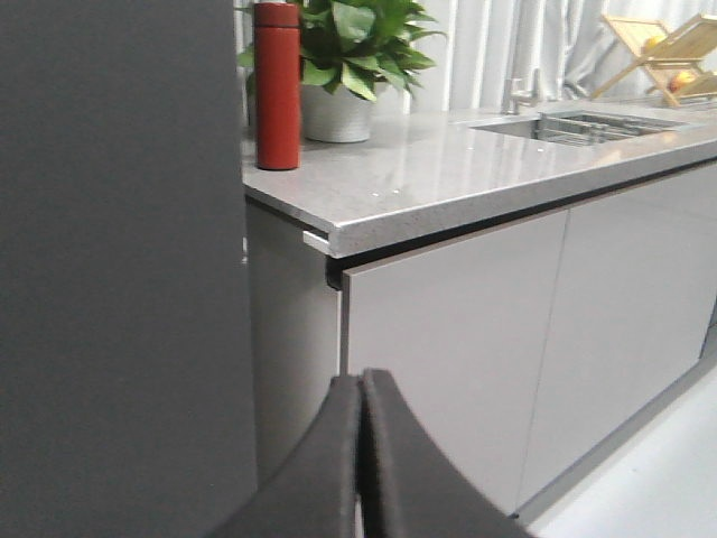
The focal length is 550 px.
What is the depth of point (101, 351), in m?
0.48
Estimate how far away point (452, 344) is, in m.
0.88
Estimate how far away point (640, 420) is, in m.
1.72
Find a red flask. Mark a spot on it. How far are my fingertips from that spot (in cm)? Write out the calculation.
Where the fingertips would meet: at (366, 406), depth ≈ 11.7 cm
Red flask: at (277, 84), depth ≈ 83.0 cm
Forward = object depth − fingertip depth = 83.0 − 11.7 = 71.3 cm
Right of the fingertips ≈ -13.0 cm
Down from the fingertips ≈ -29.2 cm
Distance = √(forward² + right² + down²) = √(71.3² + (-13.0)² + (-29.2)²) = 78.1 cm
